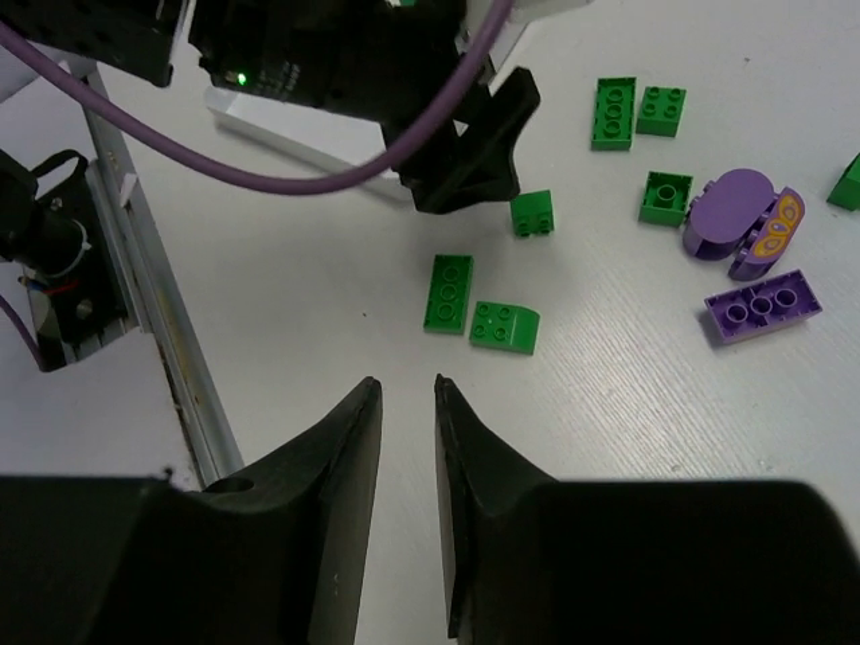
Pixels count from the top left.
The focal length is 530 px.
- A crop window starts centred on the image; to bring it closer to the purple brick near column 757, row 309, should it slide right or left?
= right
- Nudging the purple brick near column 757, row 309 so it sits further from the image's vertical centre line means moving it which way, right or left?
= right
